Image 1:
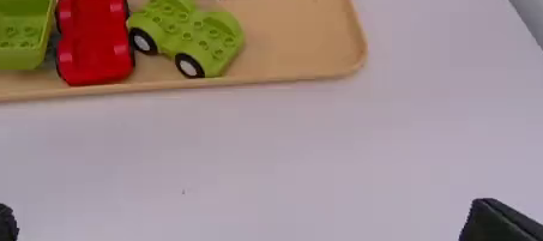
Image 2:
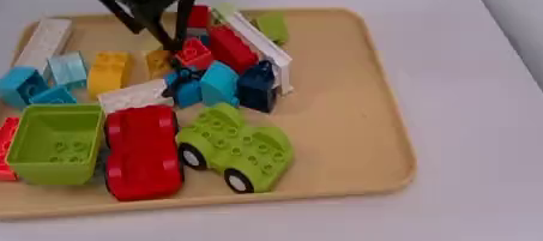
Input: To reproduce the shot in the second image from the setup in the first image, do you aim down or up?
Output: up
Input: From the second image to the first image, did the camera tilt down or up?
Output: down
